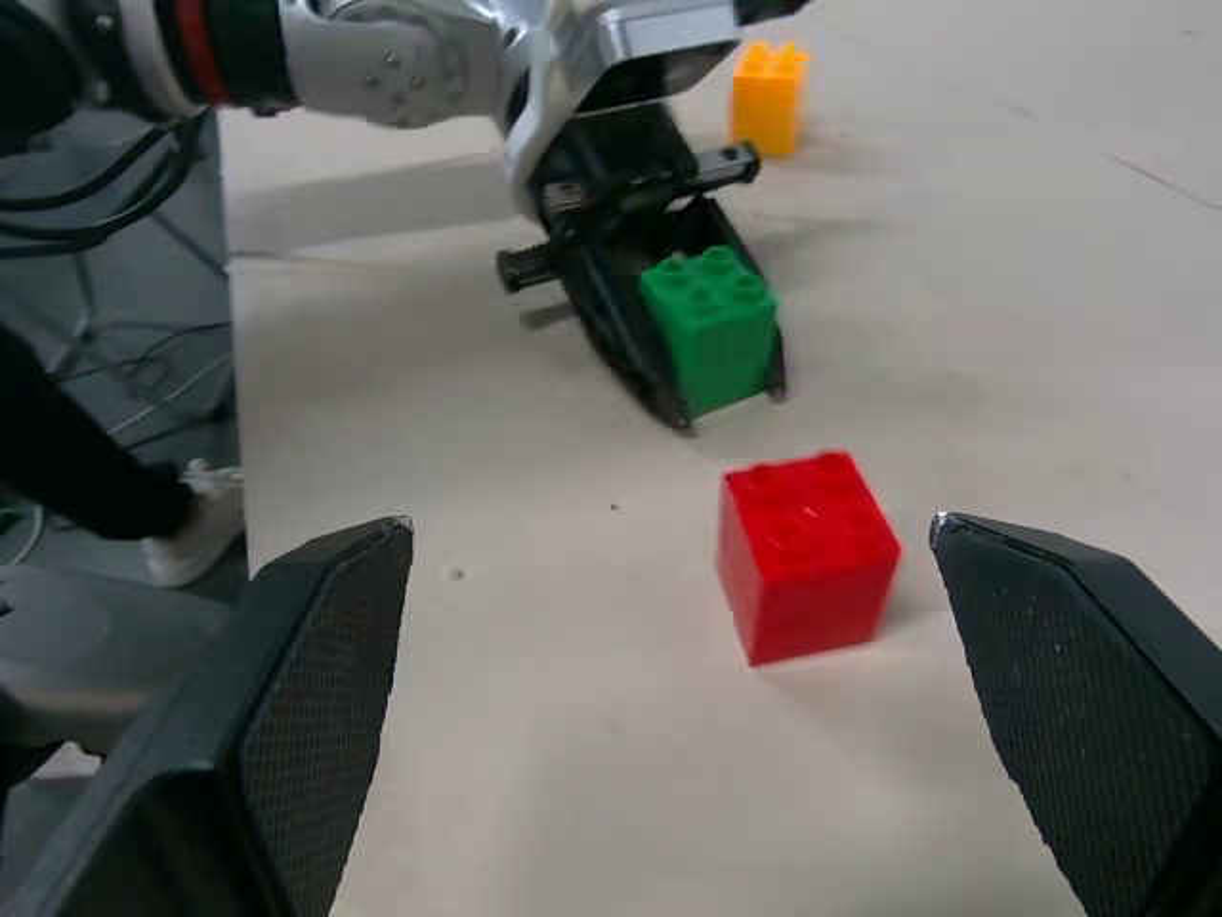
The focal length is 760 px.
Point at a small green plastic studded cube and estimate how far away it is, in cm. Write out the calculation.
Location: (711, 304)
Endpoints: (693, 258), (748, 396)
Size in pixels = sqrt((748 - 693)**2 + (396 - 258)**2) = 149 px
Physical size ~ 4.6 cm
Depth = focal length * physical size / size in pixels = 760 * 4.6 / 149 = 23.5 cm
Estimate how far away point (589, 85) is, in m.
0.210
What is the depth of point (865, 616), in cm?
17.0
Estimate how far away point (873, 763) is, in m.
0.156
